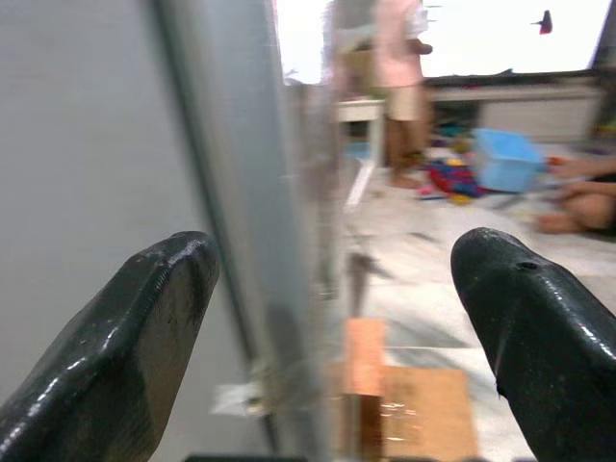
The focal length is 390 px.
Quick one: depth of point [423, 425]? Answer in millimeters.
It's 868 mm away.
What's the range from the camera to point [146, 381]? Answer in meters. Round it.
The depth is 0.07 m.
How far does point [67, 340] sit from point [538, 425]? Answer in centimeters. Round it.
About 8 cm apart.
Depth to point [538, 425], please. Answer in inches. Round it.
About 3 in.
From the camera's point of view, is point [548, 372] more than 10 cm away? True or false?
False.
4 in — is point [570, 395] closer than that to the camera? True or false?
True.
